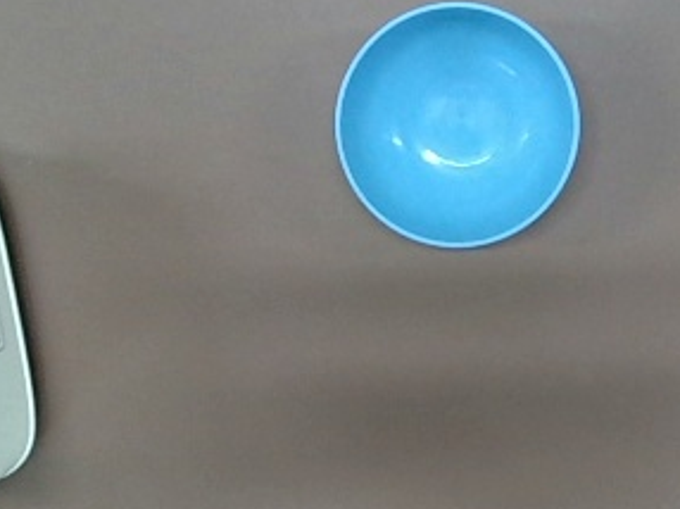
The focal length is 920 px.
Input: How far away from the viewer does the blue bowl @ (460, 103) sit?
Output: Somewhere near 0.543 meters.
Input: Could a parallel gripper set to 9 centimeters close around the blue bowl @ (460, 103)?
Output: no
